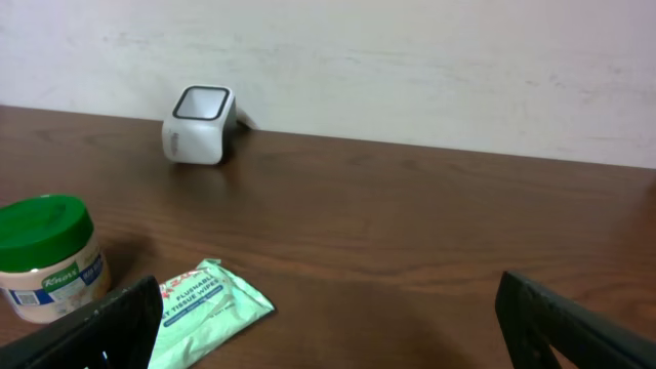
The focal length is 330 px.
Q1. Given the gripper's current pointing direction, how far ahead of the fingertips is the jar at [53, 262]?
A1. 4.5 in

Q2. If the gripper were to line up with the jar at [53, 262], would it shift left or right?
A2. left

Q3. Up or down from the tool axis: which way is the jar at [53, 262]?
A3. down

